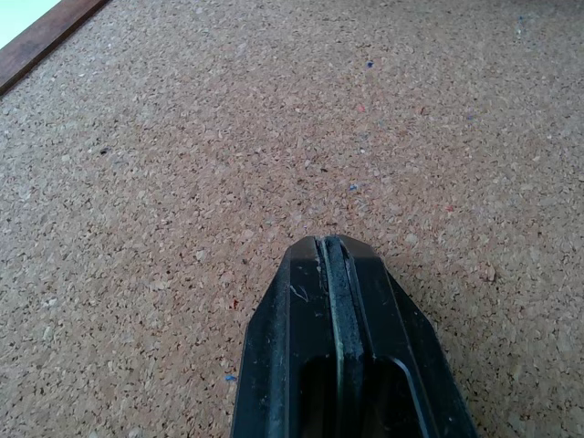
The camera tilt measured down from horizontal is 62°.
